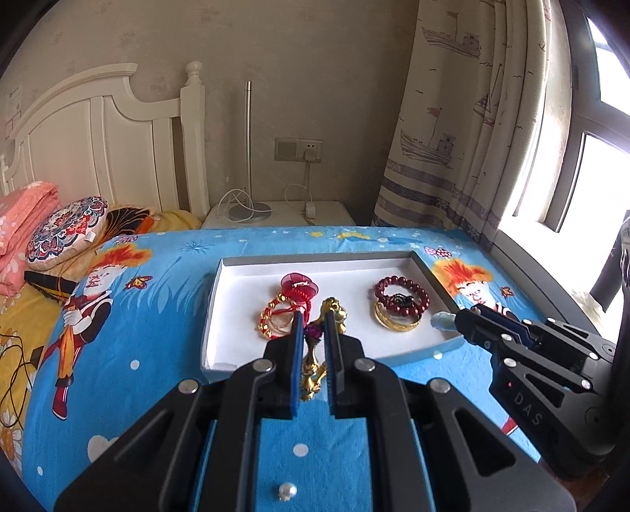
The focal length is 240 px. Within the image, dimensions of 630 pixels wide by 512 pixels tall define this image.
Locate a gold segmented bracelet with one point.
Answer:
(333,311)

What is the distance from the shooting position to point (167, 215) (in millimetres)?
760

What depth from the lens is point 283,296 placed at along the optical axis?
26.3 cm

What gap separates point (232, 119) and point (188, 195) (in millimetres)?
322

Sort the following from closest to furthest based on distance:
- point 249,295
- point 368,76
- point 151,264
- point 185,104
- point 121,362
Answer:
point 121,362 < point 249,295 < point 151,264 < point 185,104 < point 368,76

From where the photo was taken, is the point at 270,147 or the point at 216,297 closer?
the point at 216,297

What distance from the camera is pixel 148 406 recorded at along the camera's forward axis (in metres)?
0.162

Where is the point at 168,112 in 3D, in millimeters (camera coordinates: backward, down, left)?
(-615, -511, 504)

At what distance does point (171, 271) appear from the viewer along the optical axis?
31.9cm

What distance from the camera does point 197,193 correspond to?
800 mm

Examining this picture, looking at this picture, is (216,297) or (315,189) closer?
(216,297)

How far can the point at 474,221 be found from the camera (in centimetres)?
48.6

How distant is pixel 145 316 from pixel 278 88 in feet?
2.671

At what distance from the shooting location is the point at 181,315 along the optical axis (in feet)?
0.864

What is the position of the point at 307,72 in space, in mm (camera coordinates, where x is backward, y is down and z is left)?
(-674, -662, 21)

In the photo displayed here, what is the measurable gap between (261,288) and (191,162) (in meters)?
0.669

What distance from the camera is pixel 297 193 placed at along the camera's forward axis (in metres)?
0.935

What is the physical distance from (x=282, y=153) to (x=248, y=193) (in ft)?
0.662
